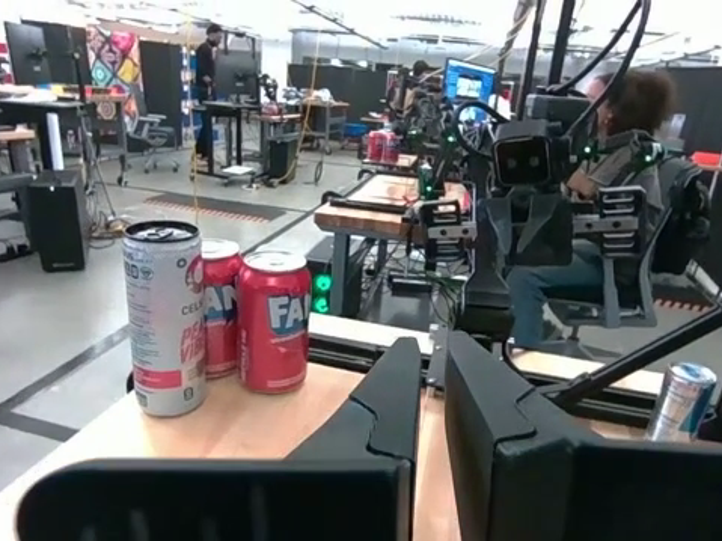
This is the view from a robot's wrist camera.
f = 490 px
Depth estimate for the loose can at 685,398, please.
about 0.56 metres
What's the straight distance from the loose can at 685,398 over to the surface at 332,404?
about 0.43 metres
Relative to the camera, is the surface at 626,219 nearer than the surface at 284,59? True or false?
true
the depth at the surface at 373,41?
about 4.99 metres
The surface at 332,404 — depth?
about 0.45 metres
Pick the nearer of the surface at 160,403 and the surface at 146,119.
the surface at 160,403
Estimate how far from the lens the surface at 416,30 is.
about 4.90 metres
